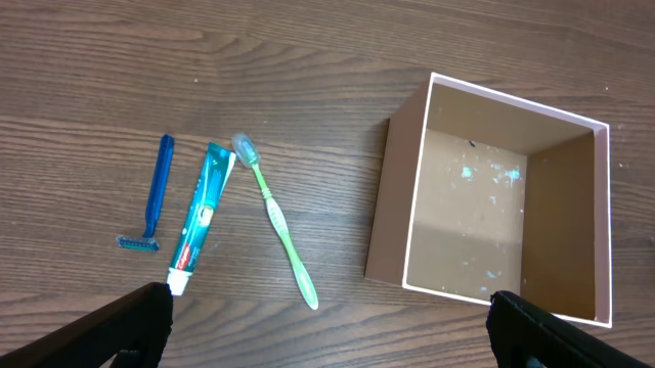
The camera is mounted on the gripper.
| approach-axis distance from the fingertips to the tube at pixel column 219, row 157 | 23.5 centimetres |
| fingertip-to-green toothbrush at pixel column 249, row 156 lateral offset | Left: 7.8 centimetres |
| the tube at pixel column 219, row 157 left/right from fingers | Left: 10.7 centimetres |
| forward reach from fingertips to the green toothbrush at pixel column 249, row 156 | 23.5 centimetres |
